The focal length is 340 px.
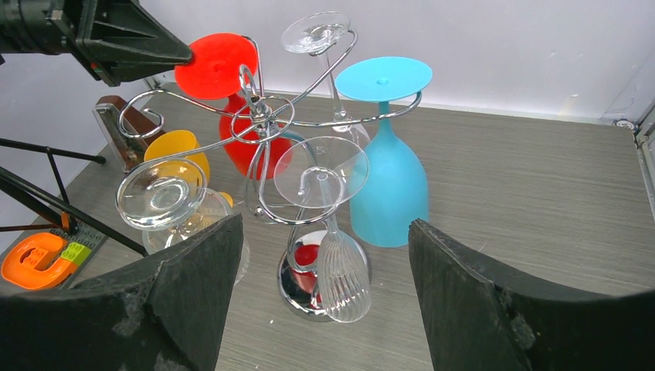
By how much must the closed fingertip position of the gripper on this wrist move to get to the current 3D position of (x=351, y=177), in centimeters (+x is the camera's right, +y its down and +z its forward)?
(1.6, -2.3, 5.6)

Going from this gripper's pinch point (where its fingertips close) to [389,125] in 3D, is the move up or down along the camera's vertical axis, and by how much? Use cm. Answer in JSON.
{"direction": "up", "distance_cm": 6.9}

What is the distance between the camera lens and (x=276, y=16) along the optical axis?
0.704 metres

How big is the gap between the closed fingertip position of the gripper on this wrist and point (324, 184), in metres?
0.062

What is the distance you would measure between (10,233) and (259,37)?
653 mm

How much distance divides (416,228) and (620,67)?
686 mm

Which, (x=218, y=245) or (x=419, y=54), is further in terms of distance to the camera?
(x=419, y=54)

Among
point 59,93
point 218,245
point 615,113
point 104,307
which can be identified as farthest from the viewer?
point 59,93

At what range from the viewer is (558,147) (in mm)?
616

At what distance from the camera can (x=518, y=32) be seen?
0.585 meters

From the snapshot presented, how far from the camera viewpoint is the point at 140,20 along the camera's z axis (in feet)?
0.978

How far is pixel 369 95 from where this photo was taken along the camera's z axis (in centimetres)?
24.5

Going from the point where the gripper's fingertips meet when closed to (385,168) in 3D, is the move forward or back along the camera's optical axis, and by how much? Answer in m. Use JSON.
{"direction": "forward", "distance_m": 0.147}

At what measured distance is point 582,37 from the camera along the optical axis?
0.561 meters

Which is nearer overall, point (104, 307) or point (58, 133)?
point (104, 307)

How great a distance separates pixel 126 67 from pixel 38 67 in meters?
0.620

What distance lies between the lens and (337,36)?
0.304 m

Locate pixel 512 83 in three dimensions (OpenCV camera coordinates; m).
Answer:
(0.365, -0.205, 0.660)

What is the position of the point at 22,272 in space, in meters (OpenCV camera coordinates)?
(-0.542, 0.151, 0.583)

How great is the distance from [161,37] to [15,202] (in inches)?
27.80

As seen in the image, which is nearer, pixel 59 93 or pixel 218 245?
pixel 218 245

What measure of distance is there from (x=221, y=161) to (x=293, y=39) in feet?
1.511

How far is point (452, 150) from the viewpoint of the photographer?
648mm

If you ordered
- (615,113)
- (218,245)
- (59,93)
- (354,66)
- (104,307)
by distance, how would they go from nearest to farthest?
(104,307), (218,245), (354,66), (615,113), (59,93)

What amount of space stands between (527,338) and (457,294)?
0.106 ft

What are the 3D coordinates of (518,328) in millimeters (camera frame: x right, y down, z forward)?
(36, 27, 63)

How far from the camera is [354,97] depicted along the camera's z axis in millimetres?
243
